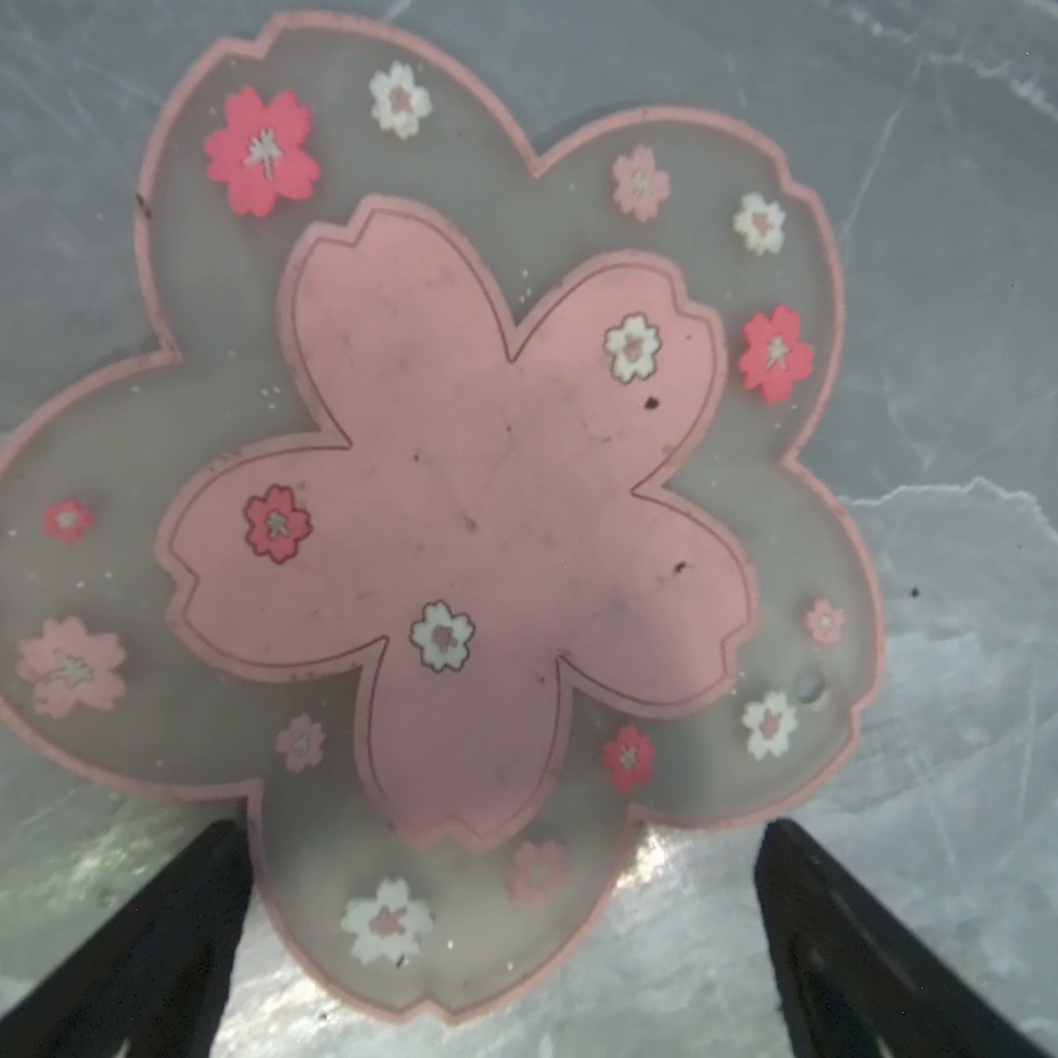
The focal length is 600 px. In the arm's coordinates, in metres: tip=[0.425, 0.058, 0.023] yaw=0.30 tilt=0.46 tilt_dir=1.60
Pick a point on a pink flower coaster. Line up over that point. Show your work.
Pink flower coaster: pixel (454, 570)
Spot straight below the gripper: (488, 819)
Gap right in the picture ≈ -0.006 m
Gap up in the picture ≈ 0.042 m
Picture right, in the arm's axes = (cos(yaw), sin(yaw)) = (cos(0.30), sin(0.30)) = (0.955, 0.296)
Picture up, in the arm's axes = (-sin(yaw), cos(yaw)) = (-0.296, 0.955)
Move = gap right × picture right + gap up × picture up = -0.006 × (0.955, 0.296) + 0.042 × (-0.296, 0.955) = (-0.018, 0.038) m
Goal = tip + move = (0.425, 0.058) + (-0.018, 0.038) = (0.407, 0.096) m
Length of the move = √((-0.018)² + 0.038²) = 0.042 m
Lined up already (within 0.02 m)? 0.042 ≥ 0.02, so no
